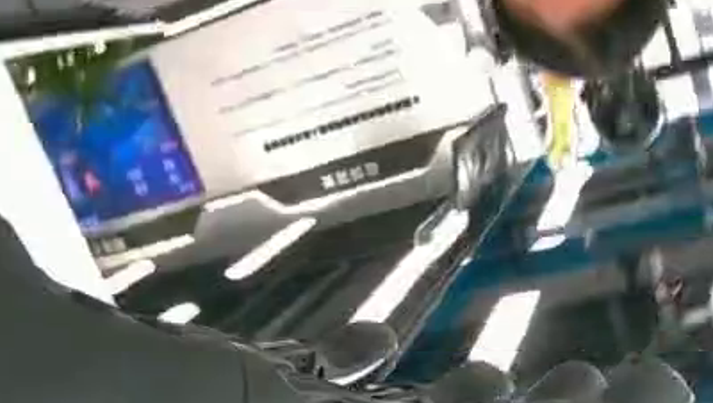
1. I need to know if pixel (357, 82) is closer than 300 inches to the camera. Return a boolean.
true
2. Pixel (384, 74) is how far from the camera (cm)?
494.0 centimetres
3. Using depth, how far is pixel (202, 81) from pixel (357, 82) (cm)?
96.5 centimetres
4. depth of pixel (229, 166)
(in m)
5.059 metres
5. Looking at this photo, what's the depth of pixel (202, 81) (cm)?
504.4 centimetres
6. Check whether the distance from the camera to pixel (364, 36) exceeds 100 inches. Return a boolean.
true
